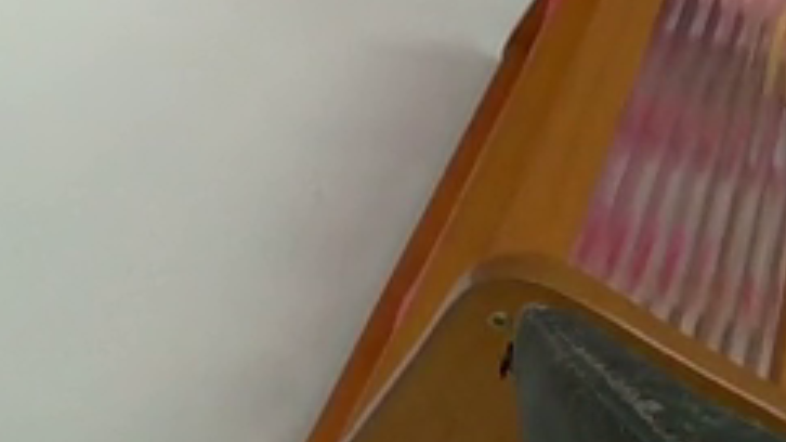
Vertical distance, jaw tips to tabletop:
15.9 inches
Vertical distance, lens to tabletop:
20.6 inches
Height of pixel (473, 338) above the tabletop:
10.8 inches
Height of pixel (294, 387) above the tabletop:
0.0 inches
